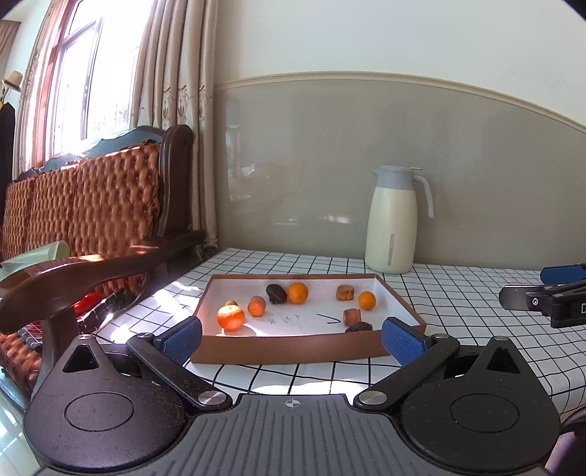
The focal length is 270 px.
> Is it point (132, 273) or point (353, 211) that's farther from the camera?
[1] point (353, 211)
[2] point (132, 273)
[1] point (353, 211)
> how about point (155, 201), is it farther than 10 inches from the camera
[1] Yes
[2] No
[1] Yes
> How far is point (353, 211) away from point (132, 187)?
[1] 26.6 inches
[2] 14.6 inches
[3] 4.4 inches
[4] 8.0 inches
[1] 26.6 inches
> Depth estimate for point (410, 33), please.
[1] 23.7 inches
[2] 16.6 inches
[1] 23.7 inches
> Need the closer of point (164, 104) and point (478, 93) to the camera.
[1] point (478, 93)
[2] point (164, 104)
[1] point (478, 93)
